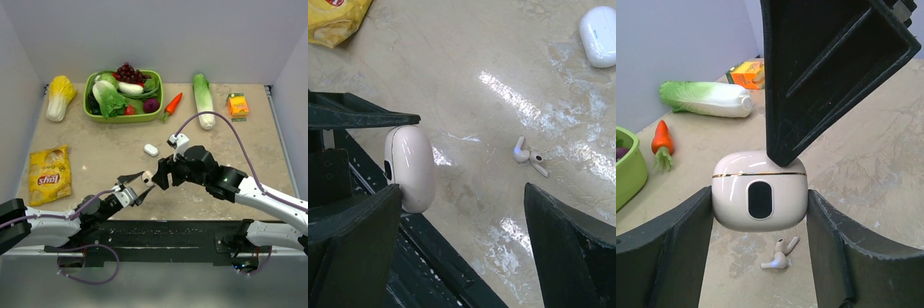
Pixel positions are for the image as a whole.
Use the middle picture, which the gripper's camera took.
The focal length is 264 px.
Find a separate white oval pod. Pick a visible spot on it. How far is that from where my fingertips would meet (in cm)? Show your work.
Where the fingertips would meet: at (463, 189), depth ≈ 14.9 cm
Separate white oval pod: at (602, 34), depth ≈ 27.2 cm
Ahead = object depth − fingertip depth = 27.2 − 14.9 = 12.3 cm
Right of the fingertips ≈ 14.5 cm
Down from the fingertips ≈ -14.6 cm
Straight-line distance = √(ahead² + right² + down²) = √(12.3² + 14.5² + (-14.6)²) = 24.0 cm
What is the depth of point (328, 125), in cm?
15.2
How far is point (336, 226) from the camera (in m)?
0.084
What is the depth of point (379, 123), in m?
0.158
